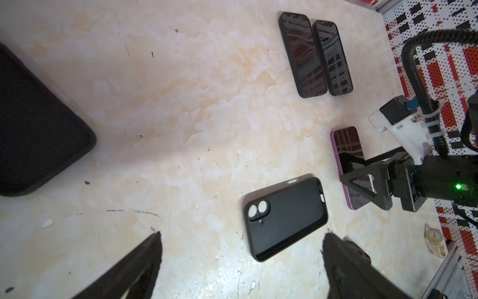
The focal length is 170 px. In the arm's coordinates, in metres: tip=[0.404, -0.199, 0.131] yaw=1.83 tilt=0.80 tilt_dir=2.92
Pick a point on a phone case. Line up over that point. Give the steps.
Phone case: pixel (294, 214)
Spot straight below the gripper: (196, 216)
Error right in the image ≈ 0.149 m
Error up in the image ≈ -0.006 m
Image right, in the arm's axes = (cos(yaw), sin(yaw)) = (cos(1.83), sin(1.83)) = (-0.256, 0.967)
Image up, in the arm's axes = (-sin(yaw), cos(yaw)) = (-0.967, -0.256)
Move = error right · image right + error up · image up = 0.149 · (-0.256, 0.967) + (-0.006) · (-0.967, -0.256) = (-0.032, 0.146) m
Goal = tip + move = (0.404, -0.199) + (-0.032, 0.146) = (0.372, -0.053) m
Distance to move = √((-0.032)² + 0.146²) = 0.149 m
Lined up to begin with (within 0.02 m)? 0.149 ≥ 0.02, so no
